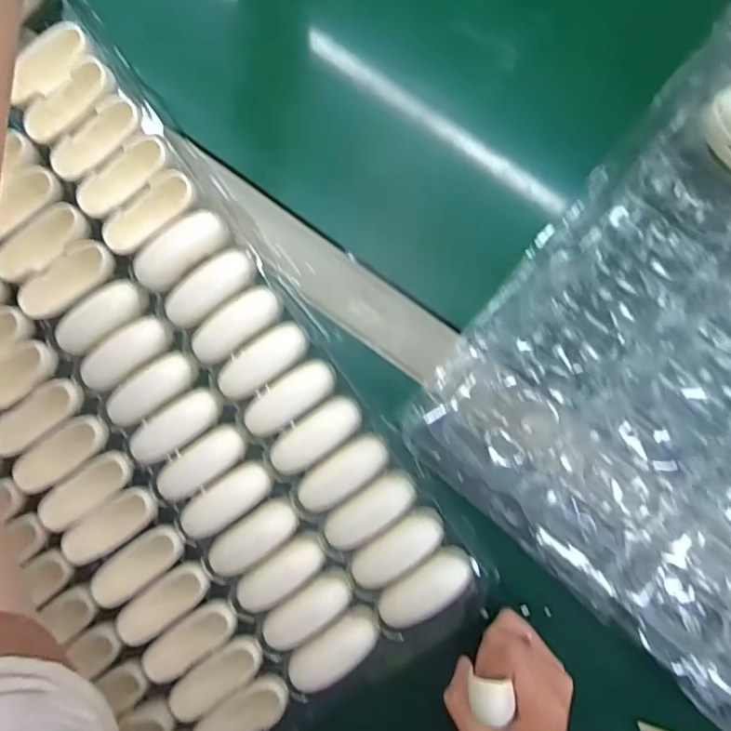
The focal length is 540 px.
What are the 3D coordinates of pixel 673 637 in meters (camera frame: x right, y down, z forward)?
(0.189, 0.167, 0.332)

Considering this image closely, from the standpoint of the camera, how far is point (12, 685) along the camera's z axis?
183mm

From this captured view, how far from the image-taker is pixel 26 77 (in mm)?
366

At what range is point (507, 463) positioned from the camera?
0.34 metres

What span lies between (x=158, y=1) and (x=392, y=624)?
1.765 feet

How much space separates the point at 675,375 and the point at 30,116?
462 millimetres

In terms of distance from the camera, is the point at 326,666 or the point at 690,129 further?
the point at 326,666

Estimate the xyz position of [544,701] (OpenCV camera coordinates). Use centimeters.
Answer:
(10.0, 18.8, 30.4)

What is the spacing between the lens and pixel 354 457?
0.36 metres

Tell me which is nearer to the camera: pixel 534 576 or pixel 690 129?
pixel 690 129

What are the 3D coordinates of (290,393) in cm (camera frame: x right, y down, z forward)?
(-5.0, 1.9, 36.0)

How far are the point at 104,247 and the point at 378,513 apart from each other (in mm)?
257

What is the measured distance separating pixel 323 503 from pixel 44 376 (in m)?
0.21

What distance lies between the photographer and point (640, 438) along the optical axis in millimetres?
344

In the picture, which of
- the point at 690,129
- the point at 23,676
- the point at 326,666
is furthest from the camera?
the point at 326,666

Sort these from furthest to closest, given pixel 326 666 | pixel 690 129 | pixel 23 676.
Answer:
pixel 326 666 > pixel 690 129 > pixel 23 676

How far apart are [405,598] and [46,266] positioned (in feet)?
1.09

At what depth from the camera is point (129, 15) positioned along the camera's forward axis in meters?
0.46

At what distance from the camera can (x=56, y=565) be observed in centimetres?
38.3

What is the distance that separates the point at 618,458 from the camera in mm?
347

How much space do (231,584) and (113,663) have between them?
10.0 centimetres

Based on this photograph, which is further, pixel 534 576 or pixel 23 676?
pixel 534 576

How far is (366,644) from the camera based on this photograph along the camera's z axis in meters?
0.36
